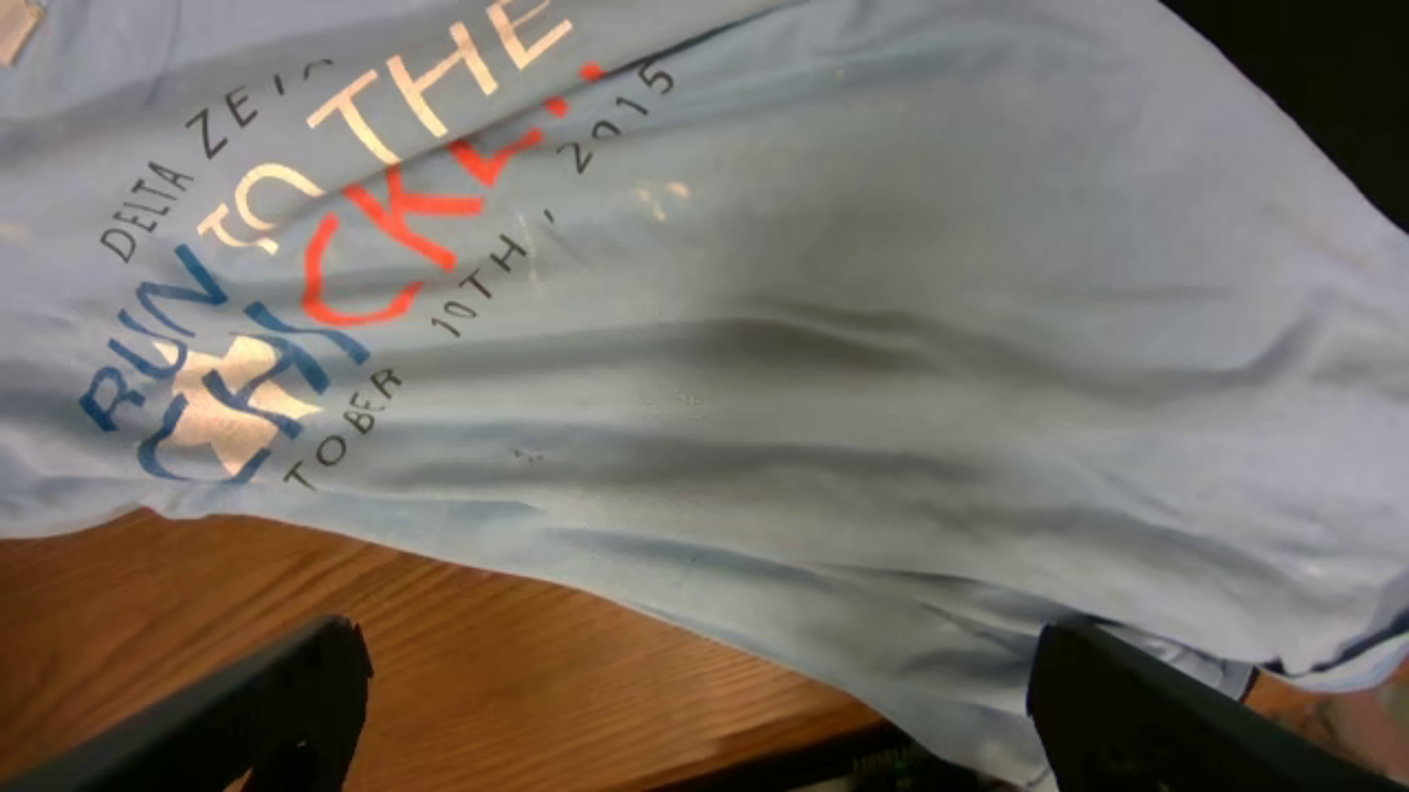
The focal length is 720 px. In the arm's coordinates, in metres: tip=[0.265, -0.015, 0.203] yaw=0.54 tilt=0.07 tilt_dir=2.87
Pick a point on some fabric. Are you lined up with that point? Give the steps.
Fabric: at (828, 322)
Spot straight below the gripper: (726, 287)
Gap right in the picture ≈ 0.042 m
Gap up in the picture ≈ -0.014 m
Picture right, in the arm's axes = (cos(yaw), sin(yaw)) = (cos(0.54), sin(0.54)) = (0.858, 0.514)
Picture up, in the arm's axes = (-sin(yaw), cos(yaw)) = (-0.514, 0.858)
Move = gap right × picture right + gap up × picture up = 0.042 × (0.858, 0.514) + (-0.014) × (-0.514, 0.858) = (0.043, 0.010) m
Target = tip + move = (0.265, -0.015) + (0.043, 0.010) = (0.308, -0.005) m
Length of the move = √(0.043² + 0.010²) = 0.044 m
Lined up (within 0.02 m)? 0.044 ≥ 0.02, so no
